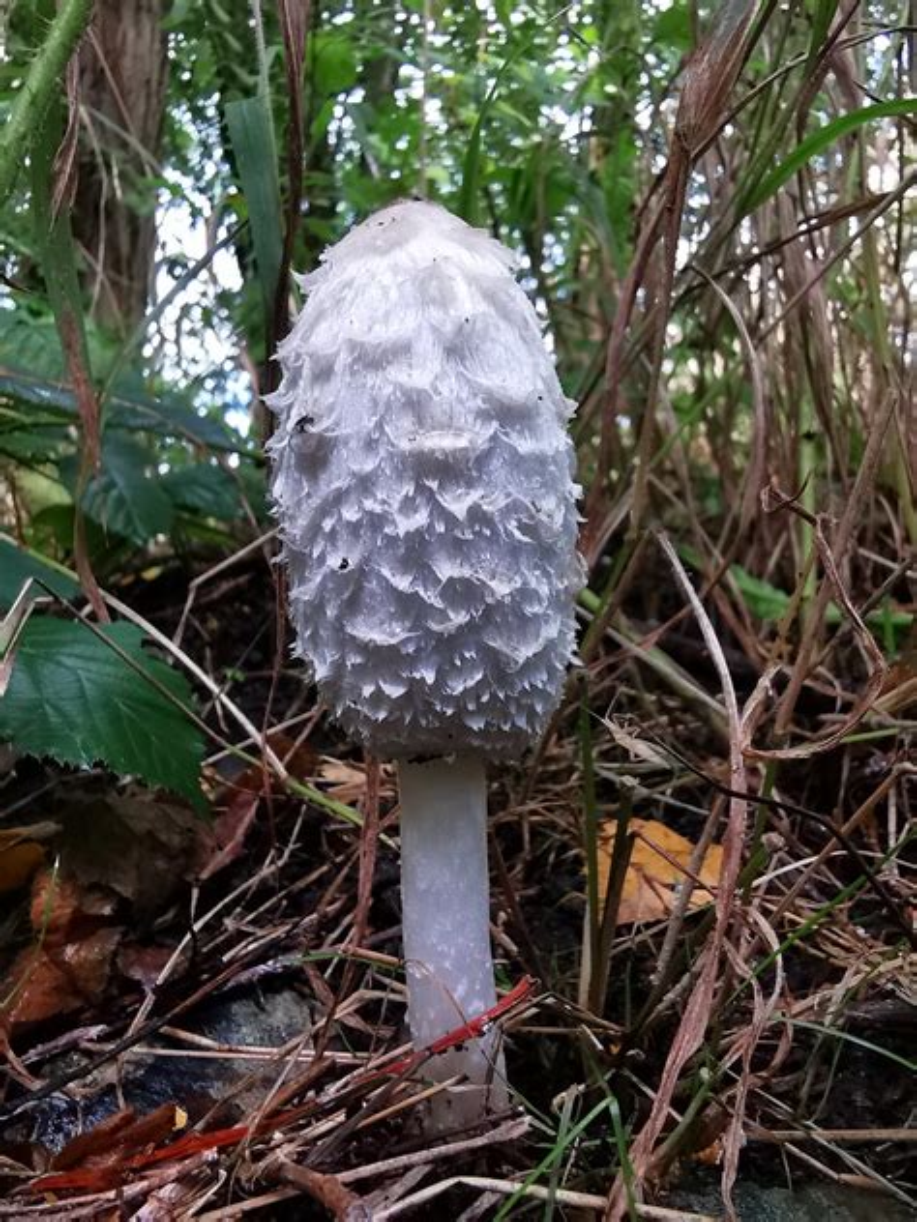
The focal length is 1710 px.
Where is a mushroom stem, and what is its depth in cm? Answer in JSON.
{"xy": [449, 931], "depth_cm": 36.6}
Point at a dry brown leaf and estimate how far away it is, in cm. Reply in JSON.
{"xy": [656, 871], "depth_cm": 43.9}
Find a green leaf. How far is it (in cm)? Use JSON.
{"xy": [260, 186], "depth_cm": 38.9}
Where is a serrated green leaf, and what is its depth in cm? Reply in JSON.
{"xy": [126, 492], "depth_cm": 54.6}
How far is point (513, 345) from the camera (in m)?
0.337
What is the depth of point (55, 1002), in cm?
39.5
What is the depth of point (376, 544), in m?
0.332
